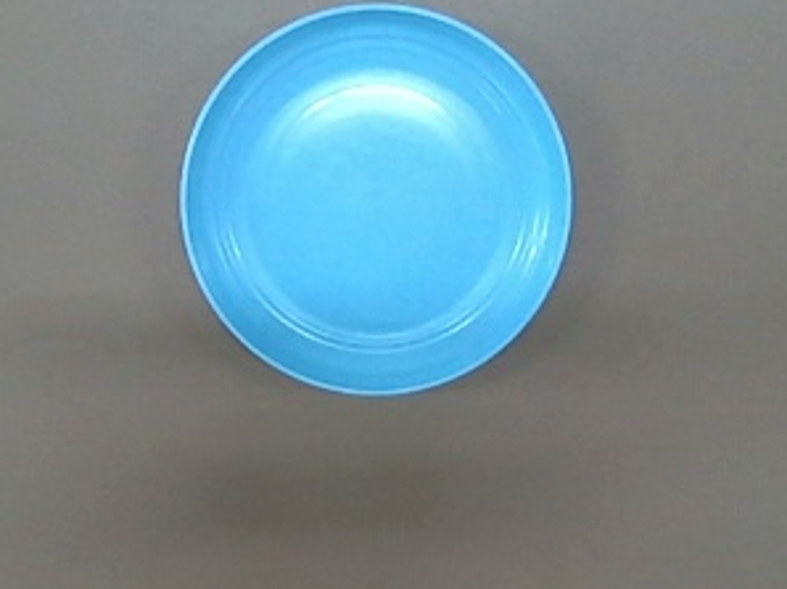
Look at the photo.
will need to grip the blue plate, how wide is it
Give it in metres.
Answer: 0.195 metres
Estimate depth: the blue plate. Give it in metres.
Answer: 0.527 metres
